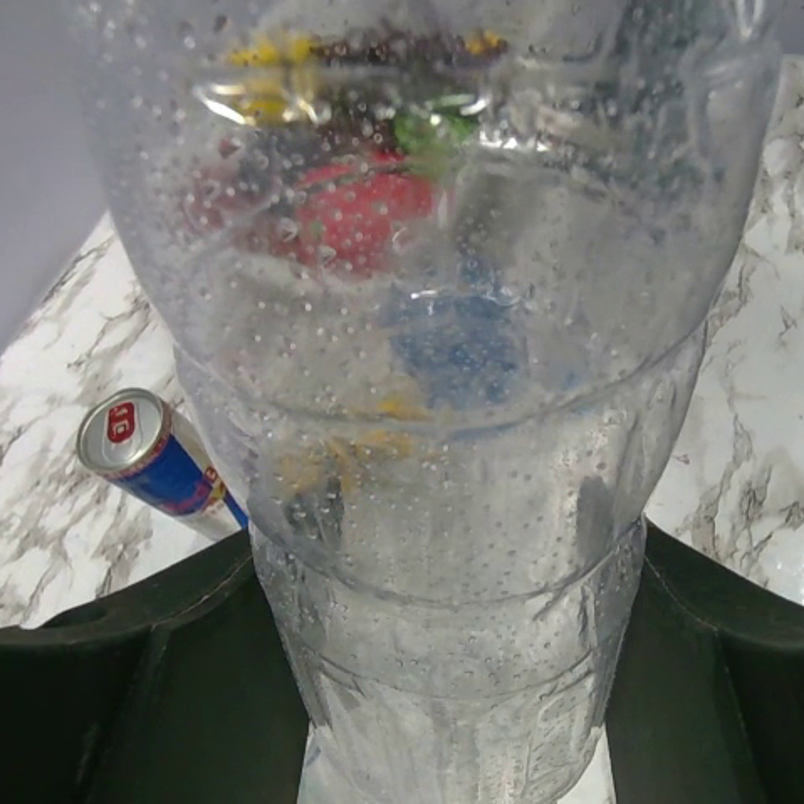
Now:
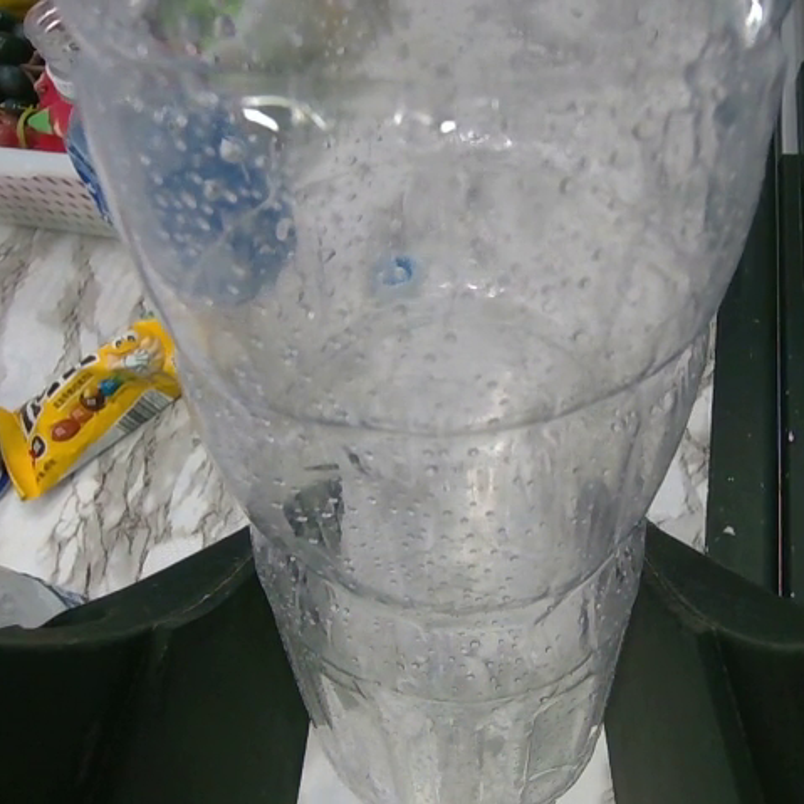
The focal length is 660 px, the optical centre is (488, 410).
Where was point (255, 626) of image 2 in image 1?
on the gripper
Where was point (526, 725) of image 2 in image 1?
moved
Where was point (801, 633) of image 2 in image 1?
on the gripper
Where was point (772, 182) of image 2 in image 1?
out of view
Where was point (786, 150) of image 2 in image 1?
out of view
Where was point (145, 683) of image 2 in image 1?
on the gripper
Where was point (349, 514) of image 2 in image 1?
moved
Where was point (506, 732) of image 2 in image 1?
moved
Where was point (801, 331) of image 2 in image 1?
out of view
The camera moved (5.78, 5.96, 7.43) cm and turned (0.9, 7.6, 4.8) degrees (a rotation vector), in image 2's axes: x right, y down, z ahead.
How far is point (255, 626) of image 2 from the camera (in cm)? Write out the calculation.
Same point in image 1: it moves with the camera, so can't triangulate
Depth ≈ 9.3 cm
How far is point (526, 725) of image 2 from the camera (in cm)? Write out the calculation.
Same point in image 1: it moved, so can't triangulate
Depth ≈ 6.4 cm
